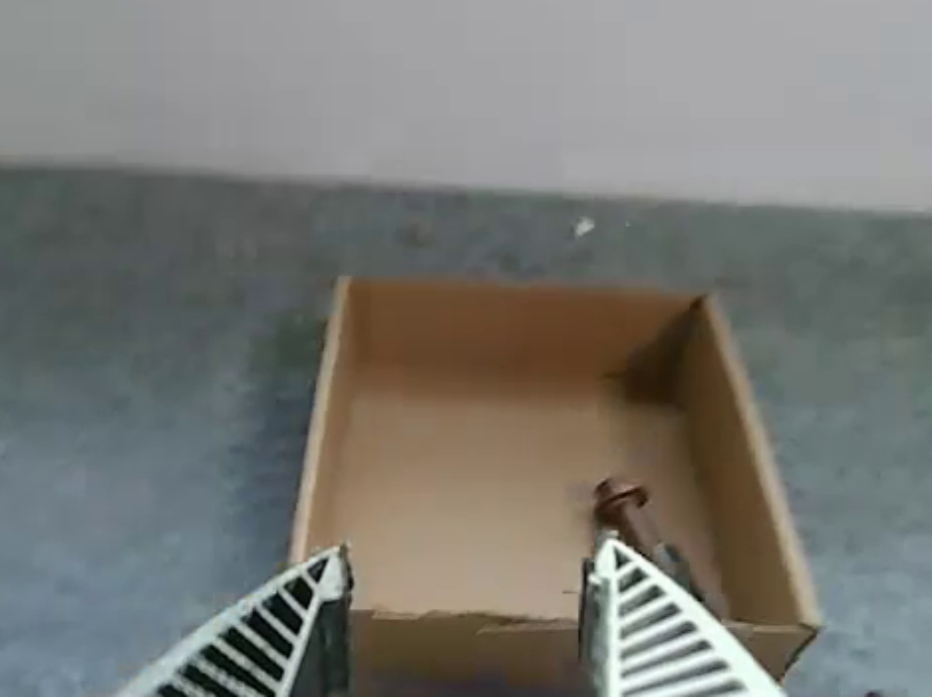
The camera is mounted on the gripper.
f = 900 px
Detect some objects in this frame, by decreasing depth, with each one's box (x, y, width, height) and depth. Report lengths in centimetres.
cardboard box: [290, 278, 531, 405]; 36.6 cm
brown metal bolt: [592, 479, 133, 137]; 32.5 cm

